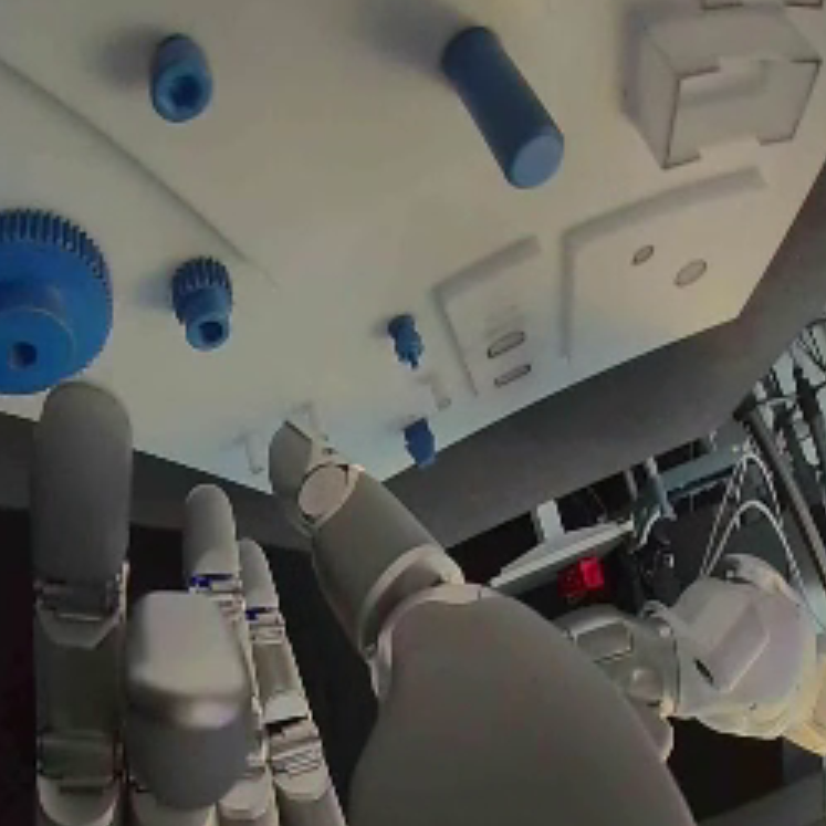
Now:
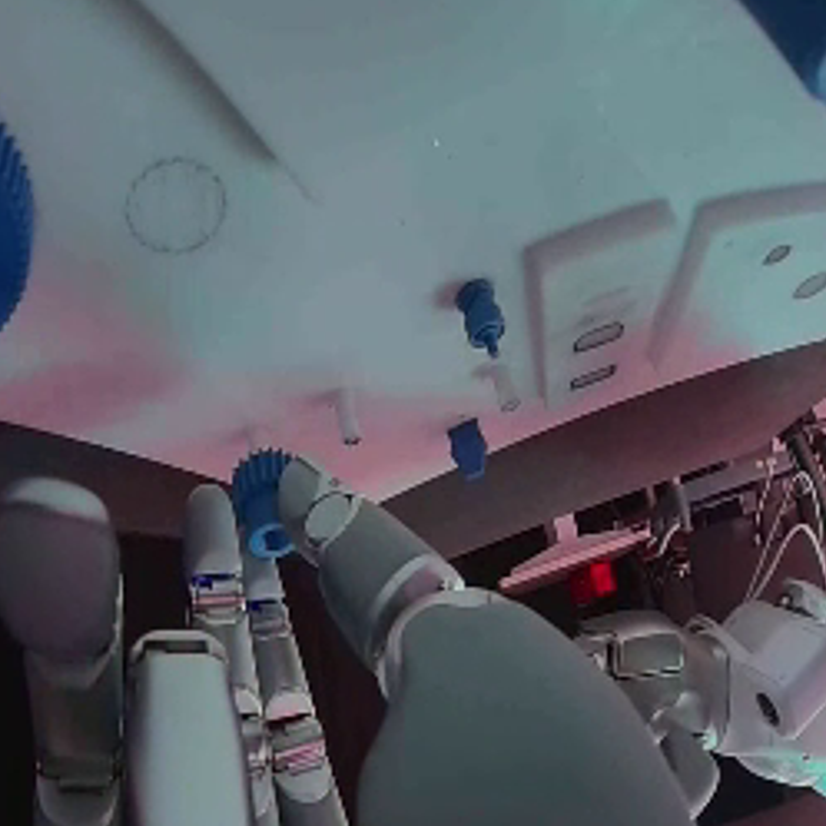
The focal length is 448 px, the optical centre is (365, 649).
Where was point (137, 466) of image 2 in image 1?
[160, 465]
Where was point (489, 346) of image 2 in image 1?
[412, 362]
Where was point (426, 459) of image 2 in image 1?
[388, 454]
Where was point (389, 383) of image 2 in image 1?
[348, 393]
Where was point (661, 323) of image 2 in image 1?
[564, 325]
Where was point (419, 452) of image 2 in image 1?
[381, 449]
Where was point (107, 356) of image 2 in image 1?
[147, 383]
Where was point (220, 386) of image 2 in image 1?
[223, 402]
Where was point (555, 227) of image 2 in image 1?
[451, 270]
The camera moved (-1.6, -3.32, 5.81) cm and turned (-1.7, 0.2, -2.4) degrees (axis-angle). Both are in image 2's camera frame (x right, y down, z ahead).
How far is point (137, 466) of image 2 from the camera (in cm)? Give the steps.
Same point in image 1: (160, 465)
Lens distortion: too large to triangulate
Depth by eye ≈ 17.9 cm
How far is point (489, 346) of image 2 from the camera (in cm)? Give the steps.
Same point in image 1: (412, 362)
Lens distortion: too large to triangulate
Depth by eye ≈ 13.6 cm
